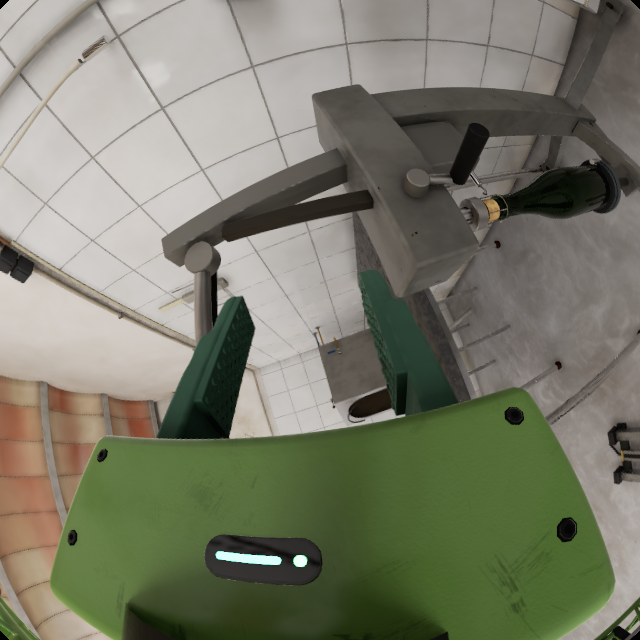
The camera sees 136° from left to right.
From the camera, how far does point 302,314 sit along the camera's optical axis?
1.626 metres

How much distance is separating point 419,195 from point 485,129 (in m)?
0.096

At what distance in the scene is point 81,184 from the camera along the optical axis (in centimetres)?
42.1

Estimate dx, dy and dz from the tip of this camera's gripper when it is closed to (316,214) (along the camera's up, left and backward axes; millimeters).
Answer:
(102, -5, -135)

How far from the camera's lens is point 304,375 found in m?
2.376

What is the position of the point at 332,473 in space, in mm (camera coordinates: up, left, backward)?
(-26, -2, -40)

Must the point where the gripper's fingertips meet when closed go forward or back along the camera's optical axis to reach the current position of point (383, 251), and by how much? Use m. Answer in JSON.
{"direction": "forward", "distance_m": 0.164}

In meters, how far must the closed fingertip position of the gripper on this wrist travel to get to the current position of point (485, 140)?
0.197

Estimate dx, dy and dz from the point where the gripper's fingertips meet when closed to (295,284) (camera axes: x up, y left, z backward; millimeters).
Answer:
(155, 108, -1126)

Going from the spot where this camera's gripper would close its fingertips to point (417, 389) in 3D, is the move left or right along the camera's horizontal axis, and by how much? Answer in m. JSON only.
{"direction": "right", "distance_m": 0.034}

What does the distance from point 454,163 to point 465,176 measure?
0.016 m

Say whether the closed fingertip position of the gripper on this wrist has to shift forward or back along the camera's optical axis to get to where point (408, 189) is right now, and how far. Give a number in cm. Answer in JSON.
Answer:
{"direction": "forward", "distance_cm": 8.7}

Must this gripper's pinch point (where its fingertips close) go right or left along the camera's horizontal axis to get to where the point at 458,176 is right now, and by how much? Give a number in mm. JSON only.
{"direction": "right", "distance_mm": 142}

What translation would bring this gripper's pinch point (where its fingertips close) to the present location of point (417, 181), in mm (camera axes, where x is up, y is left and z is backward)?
(117, -101, -74)

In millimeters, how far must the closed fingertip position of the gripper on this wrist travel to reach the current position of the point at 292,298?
1260

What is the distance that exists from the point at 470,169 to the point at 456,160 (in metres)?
0.016

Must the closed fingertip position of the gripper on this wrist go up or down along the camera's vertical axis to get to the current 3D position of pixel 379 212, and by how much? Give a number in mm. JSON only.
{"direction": "up", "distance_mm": 99}

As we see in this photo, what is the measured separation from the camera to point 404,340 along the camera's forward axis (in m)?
0.081

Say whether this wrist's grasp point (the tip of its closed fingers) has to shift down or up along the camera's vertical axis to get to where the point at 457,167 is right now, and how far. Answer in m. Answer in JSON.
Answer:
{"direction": "up", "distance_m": 0.129}

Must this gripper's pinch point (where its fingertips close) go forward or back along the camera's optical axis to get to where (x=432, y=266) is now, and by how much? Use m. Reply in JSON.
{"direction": "forward", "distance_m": 0.091}
